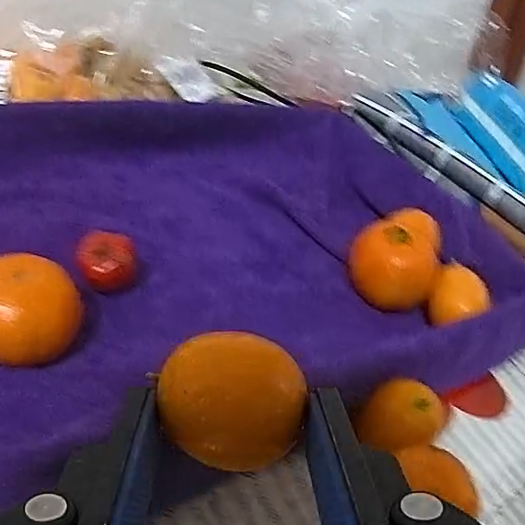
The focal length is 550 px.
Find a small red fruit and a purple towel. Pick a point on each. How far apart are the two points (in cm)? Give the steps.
Small red fruit: at (107, 261), depth ≈ 21.1 cm
Purple towel: at (242, 209), depth ≈ 30.4 cm
Offset in the image plane ≈ 6.1 cm
Depth offset = 30.4 − 21.1 = 9.3 cm
Straight-line distance = √(offset in the image plane² + depth offset²) = √(6.1² + 9.3²) = 11.1 cm
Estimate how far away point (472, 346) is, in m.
0.221
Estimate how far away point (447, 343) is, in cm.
20.4
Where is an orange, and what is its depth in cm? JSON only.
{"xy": [23, 310], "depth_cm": 16.8}
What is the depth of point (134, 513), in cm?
8.5
